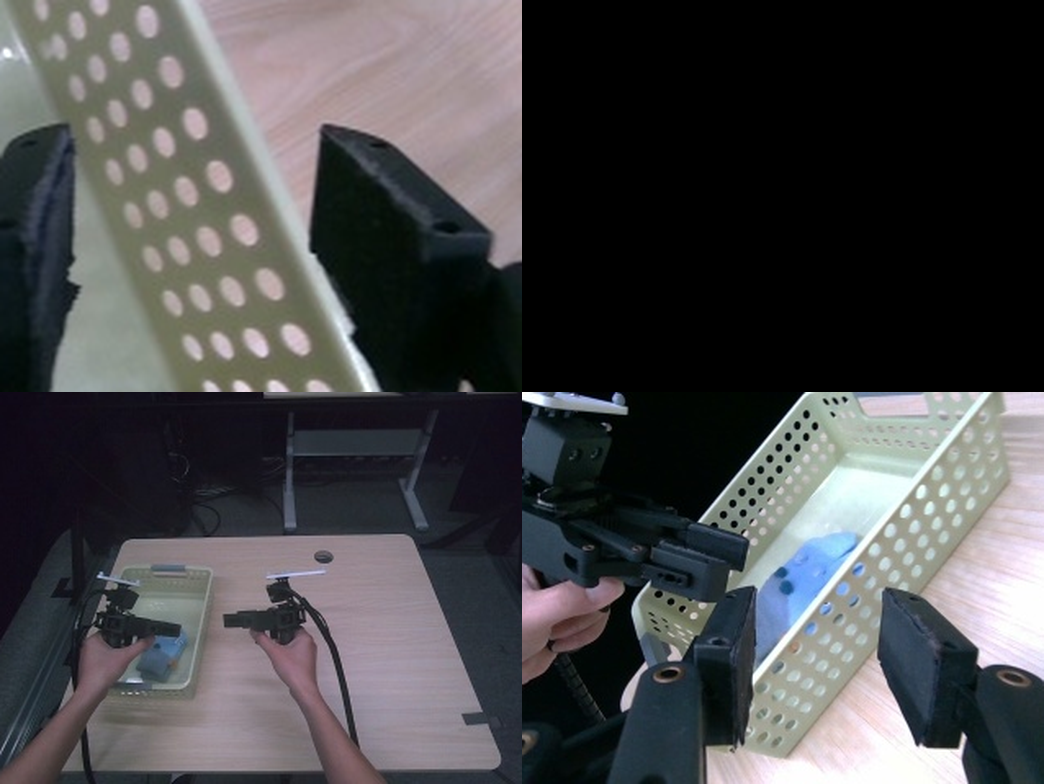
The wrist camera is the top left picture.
**Question:** How much is the distance from the basket @ (165, 165) to the spot at (312, 154)? No need to be exact.
**Answer:** 0.12 m

**Question:** What's the depth of the basket @ (165, 165) in this frame? No need to be exact.
**Answer:** 0.18 m

**Question:** How long would a straight line from the spot at (105, 177) to the spot at (142, 12) be? No need to be exact.
**Answer:** 0.06 m

**Question:** What's the z-distance of the spot at (105, 177) from the camera? No need to be exact.
**Answer:** 0.20 m

**Question:** How far is the spot at (272, 108) from me, looking through this camera? No need to be exact.
**Answer:** 0.28 m

**Question:** Guess how far the spot at (142, 12) is from the lens. No need to be exact.
**Answer:** 0.16 m

